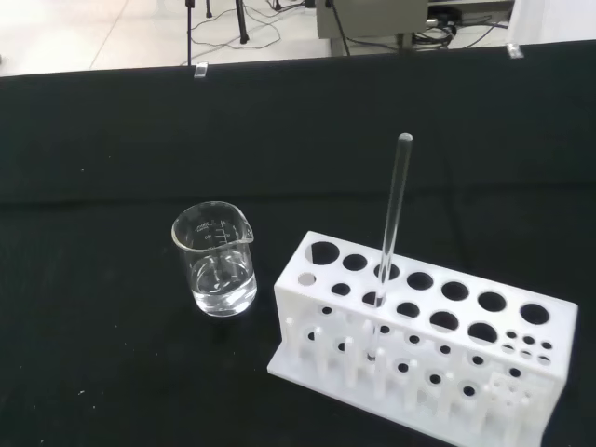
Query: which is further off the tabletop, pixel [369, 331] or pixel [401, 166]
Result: pixel [401, 166]
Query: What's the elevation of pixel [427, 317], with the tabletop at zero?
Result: 9.0 centimeters
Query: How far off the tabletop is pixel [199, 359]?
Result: 0.0 centimeters
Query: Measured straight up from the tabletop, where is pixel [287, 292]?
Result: 8.4 centimeters
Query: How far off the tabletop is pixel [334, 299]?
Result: 8.9 centimeters
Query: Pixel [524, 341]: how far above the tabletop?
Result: 8.7 centimeters
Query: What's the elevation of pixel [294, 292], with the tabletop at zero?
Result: 8.7 centimeters
